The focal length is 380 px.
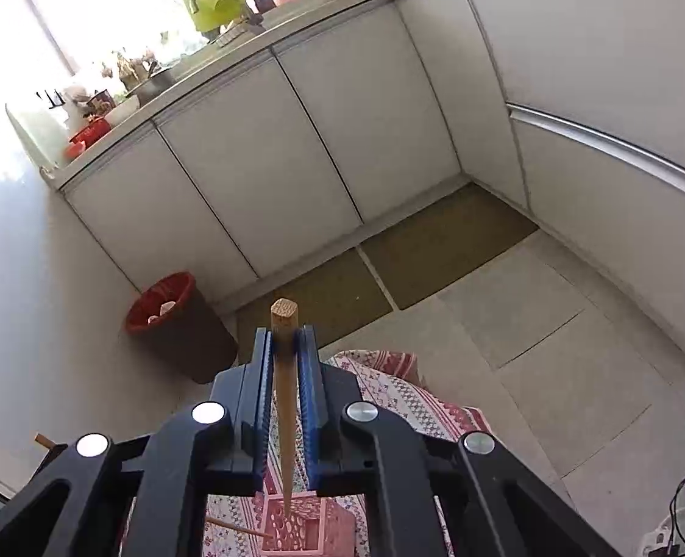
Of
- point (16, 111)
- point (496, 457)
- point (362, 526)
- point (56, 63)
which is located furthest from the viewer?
point (56, 63)

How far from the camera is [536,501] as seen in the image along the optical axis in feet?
0.184

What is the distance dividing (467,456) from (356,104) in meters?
1.133

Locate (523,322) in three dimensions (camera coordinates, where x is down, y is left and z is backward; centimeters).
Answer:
(11.1, -44.1, -83.6)

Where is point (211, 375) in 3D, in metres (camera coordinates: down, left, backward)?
(0.319, 0.412, -1.135)

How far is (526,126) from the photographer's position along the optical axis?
74.1 cm

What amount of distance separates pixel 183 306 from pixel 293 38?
0.830 metres

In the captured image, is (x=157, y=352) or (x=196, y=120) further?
(x=157, y=352)

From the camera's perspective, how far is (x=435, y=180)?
50.15 inches

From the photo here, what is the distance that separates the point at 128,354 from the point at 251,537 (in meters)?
0.771

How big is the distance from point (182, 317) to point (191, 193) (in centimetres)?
38.5

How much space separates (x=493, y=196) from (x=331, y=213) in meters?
0.569

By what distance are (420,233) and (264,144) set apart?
0.590m

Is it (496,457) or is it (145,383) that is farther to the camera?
(145,383)

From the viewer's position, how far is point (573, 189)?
0.701m

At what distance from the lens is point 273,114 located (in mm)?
1013

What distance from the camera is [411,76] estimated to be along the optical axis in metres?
1.043

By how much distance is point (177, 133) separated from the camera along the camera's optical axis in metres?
0.963

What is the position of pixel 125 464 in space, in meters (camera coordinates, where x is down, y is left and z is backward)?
(0.041, 0.044, -0.063)

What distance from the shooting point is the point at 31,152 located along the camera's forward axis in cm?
83.6

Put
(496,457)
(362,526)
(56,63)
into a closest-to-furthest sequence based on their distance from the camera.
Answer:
(496,457) → (362,526) → (56,63)

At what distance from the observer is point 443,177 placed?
127.3 centimetres

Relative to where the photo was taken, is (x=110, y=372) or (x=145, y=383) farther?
(x=145, y=383)
